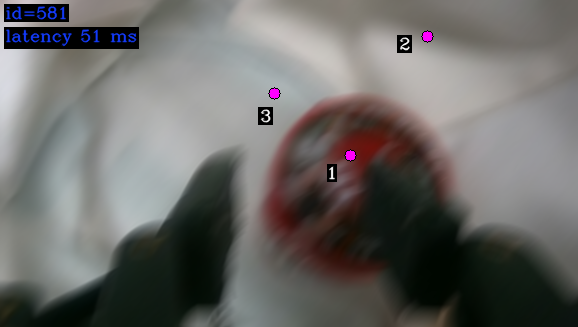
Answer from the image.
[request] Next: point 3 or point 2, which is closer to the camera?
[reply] point 2
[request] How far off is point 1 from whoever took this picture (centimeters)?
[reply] 12.5
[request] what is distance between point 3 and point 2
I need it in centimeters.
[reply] 9.4
